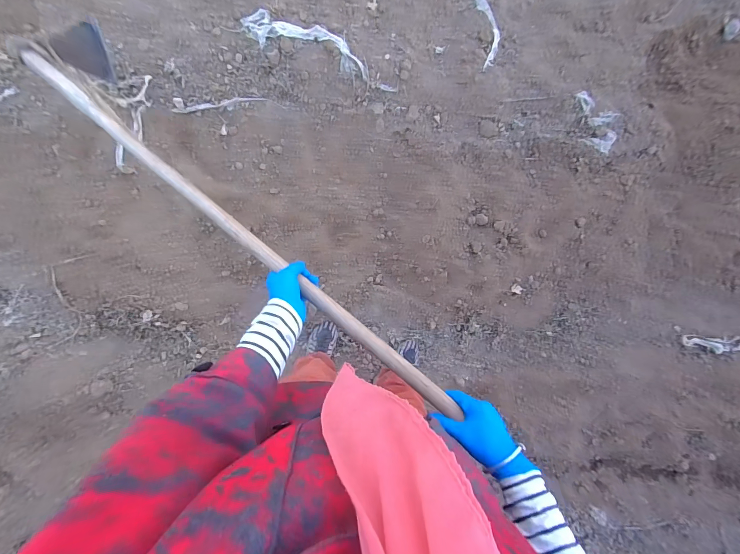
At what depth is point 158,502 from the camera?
0.682 ft

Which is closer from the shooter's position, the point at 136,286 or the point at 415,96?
the point at 136,286

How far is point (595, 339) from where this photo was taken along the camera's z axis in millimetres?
1397

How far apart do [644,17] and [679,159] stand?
55.8 centimetres

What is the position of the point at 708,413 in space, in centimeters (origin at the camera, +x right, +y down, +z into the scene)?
(143.7, 58.1, 138.9)

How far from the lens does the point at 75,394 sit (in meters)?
1.074

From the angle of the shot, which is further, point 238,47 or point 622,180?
point 622,180

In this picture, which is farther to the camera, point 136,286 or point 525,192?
point 525,192

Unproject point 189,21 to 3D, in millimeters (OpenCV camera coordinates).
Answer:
(-609, -860, 1100)

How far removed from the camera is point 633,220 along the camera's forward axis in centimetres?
131.3

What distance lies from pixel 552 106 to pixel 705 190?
72.6 cm

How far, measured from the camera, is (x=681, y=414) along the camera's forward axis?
4.504ft

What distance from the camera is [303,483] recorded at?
0.708ft

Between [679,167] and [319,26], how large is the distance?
149.8 cm

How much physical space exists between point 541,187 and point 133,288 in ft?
5.108

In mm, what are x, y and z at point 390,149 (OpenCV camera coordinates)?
(78, -489, 1247)

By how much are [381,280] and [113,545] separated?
1.117 meters

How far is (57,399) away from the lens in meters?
1.064

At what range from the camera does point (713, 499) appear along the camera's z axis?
1.407 metres

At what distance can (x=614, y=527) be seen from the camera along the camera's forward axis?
53.64 inches

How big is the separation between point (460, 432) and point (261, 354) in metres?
0.298
